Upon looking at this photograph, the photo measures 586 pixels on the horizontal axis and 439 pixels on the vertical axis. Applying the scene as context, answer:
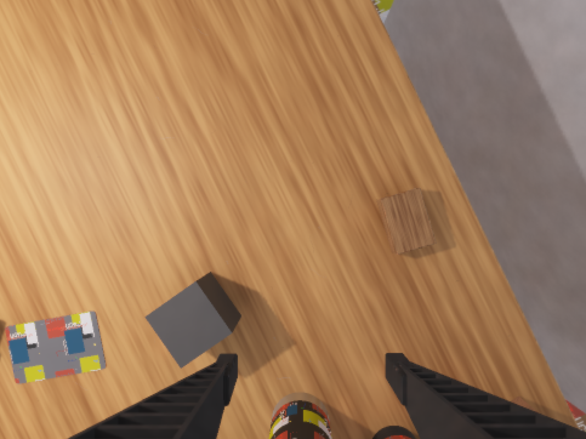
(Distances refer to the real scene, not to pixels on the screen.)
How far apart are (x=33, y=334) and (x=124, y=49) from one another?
27.1 centimetres

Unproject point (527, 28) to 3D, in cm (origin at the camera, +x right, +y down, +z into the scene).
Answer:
(31.1, -25.4, 50.6)

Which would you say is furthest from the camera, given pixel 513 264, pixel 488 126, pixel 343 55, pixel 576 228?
pixel 513 264

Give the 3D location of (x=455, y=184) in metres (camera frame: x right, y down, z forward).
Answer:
(0.142, -0.030, 0.332)

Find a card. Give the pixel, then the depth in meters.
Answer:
(55, 347), 0.339 meters

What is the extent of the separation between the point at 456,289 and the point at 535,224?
473mm

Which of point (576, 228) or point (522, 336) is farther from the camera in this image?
point (576, 228)

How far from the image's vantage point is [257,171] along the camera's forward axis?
0.334 m

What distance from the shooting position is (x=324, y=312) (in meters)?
0.335

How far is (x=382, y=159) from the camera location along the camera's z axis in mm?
332

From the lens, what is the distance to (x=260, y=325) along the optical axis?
336 millimetres

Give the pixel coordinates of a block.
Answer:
[194, 319]

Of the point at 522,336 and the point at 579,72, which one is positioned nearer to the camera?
the point at 522,336

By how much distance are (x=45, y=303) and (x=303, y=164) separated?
0.877 ft

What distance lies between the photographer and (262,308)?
1.103ft

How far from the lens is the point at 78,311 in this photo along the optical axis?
1.112 feet

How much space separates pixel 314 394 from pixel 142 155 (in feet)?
0.867

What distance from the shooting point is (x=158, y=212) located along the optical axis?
33.6cm

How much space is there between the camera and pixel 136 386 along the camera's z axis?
339 mm
